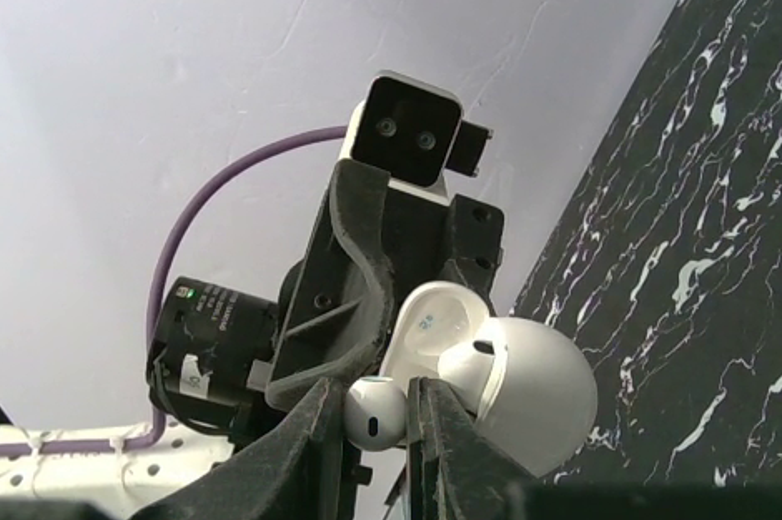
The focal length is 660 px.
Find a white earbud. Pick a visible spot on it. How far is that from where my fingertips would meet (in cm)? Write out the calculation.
Where the fingertips would meet: pixel (378, 388), depth ~ 14.9 cm
White earbud: pixel (373, 409), depth ~ 14.4 cm
Forward = object depth - fingertip depth = 14.4 - 14.9 = -0.5 cm
Right of the fingertips ~ -0.1 cm
Down from the fingertips ~ 0.4 cm
Distance = sqrt(forward**2 + right**2 + down**2) = sqrt((-0.5)**2 + (-0.1)**2 + 0.4**2) = 0.6 cm
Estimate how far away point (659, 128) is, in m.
0.567
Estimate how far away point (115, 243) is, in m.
0.696
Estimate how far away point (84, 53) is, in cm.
62.6
